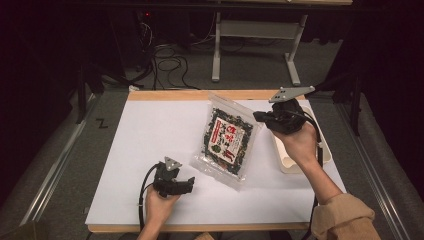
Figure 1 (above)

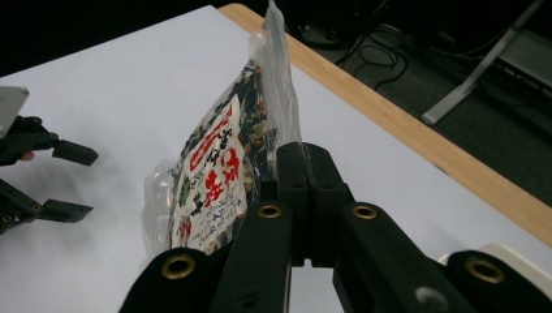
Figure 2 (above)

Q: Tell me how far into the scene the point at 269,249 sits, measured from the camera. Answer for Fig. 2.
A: approx. 6.0 cm
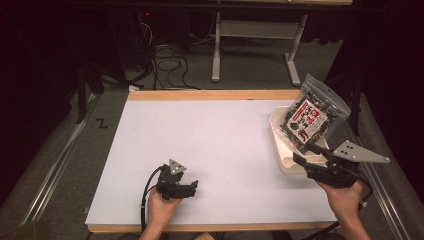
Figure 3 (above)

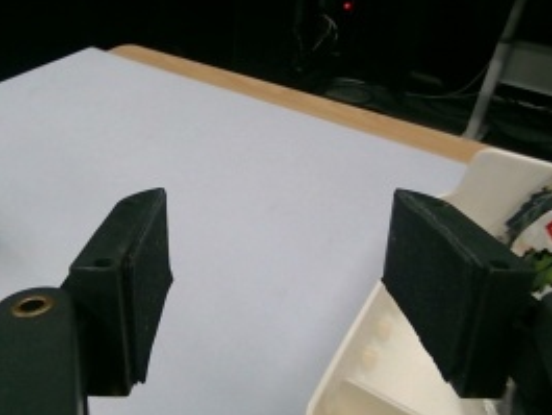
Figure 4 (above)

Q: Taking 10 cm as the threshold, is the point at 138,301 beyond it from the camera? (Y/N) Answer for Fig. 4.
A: N
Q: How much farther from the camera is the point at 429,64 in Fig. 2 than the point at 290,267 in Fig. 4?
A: 125.3 cm
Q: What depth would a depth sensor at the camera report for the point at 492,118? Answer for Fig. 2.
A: approx. 140.7 cm
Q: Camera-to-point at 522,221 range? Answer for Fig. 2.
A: approx. 38.1 cm
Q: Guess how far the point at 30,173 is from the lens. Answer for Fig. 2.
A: approx. 33.5 cm
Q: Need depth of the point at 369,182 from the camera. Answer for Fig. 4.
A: approx. 44.1 cm
